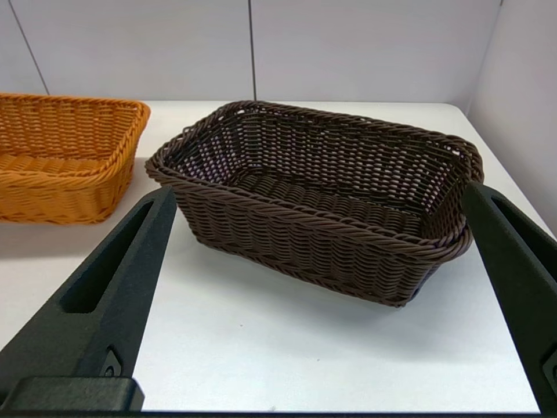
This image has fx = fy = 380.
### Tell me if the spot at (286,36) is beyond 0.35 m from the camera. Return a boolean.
True

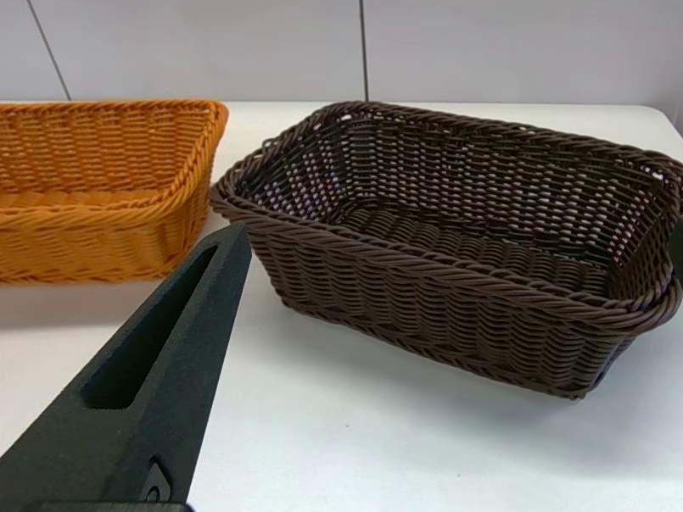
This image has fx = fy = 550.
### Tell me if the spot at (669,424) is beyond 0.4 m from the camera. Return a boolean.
False

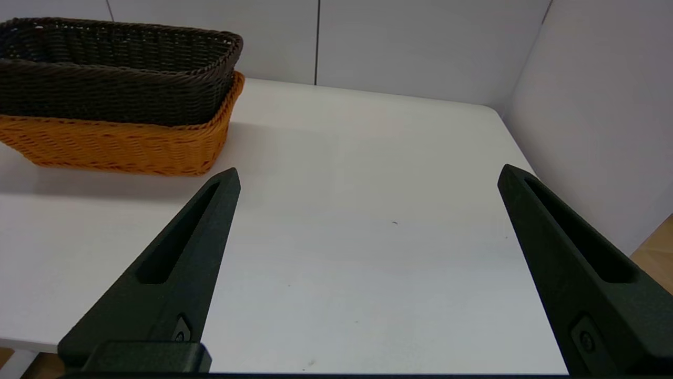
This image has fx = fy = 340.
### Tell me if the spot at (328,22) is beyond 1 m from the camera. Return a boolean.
False

